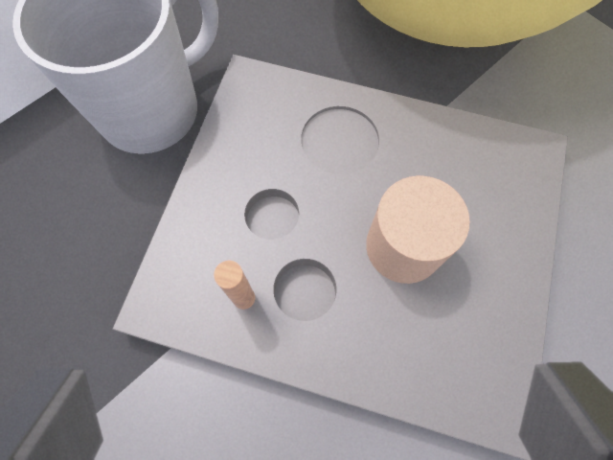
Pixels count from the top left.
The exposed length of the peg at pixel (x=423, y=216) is 44 mm.
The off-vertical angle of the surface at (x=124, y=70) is 2°.
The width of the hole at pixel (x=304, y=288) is 34 mm.
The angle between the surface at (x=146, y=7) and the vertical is 3°.
